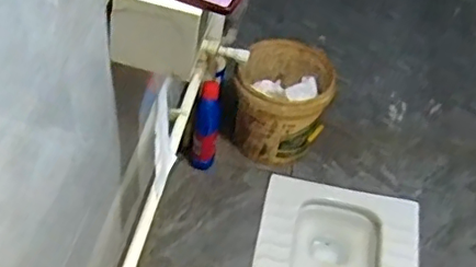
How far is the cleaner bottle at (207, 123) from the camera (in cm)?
155.9
